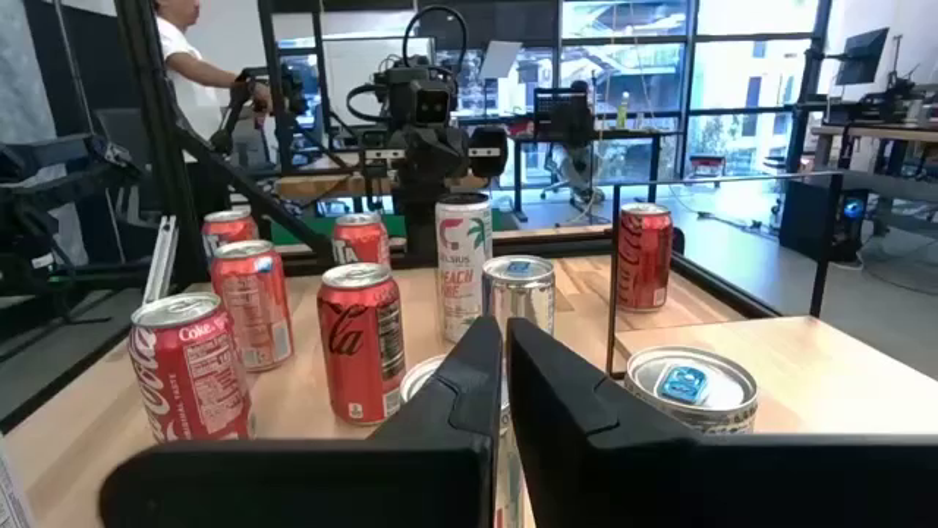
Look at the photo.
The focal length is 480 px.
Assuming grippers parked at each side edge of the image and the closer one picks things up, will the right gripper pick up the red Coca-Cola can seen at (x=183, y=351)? No.
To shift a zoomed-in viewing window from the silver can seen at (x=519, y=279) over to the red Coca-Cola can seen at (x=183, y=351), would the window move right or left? Left.
